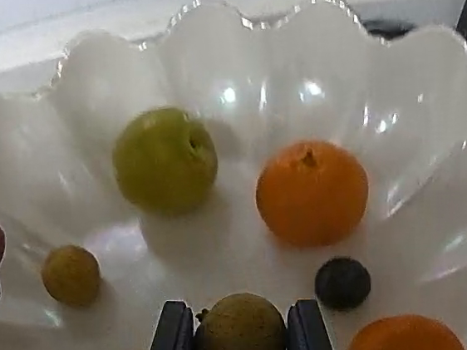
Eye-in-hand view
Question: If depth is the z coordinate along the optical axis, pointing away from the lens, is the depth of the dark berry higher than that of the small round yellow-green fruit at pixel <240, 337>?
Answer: yes

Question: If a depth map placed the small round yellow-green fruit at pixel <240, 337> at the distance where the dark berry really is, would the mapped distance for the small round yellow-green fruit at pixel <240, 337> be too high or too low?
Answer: too high

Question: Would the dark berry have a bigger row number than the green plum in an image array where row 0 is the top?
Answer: yes

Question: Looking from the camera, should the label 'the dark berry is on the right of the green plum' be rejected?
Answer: no

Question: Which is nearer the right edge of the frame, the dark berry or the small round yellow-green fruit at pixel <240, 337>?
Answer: the dark berry

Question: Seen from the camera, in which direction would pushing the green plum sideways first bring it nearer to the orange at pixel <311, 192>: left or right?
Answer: right

